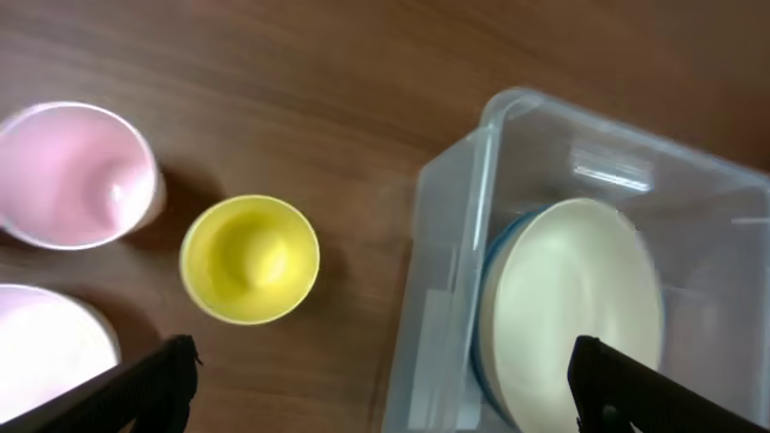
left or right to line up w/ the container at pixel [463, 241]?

Right.

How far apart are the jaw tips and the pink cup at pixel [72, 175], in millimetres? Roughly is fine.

Around 272 mm, I'd say.

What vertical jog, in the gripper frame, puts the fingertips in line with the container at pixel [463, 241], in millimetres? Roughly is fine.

Go 39 mm down.

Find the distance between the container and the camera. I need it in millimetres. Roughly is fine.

Its depth is about 225 mm.

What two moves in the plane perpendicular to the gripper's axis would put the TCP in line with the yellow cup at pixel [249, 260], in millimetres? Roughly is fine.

It's 107 mm left and 92 mm down.

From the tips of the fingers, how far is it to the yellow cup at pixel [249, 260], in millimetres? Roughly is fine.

Roughly 235 mm.

